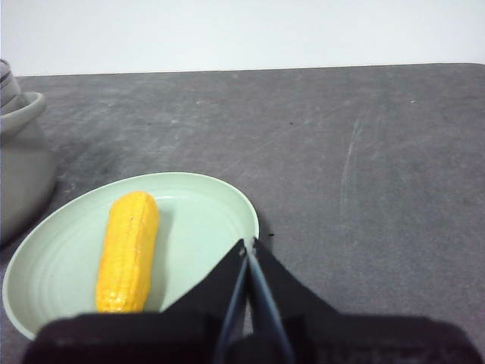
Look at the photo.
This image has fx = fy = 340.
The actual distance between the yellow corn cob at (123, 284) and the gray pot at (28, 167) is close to one hundred sixty-seven millimetres.
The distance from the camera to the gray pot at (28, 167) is three hundred seventeen millimetres.
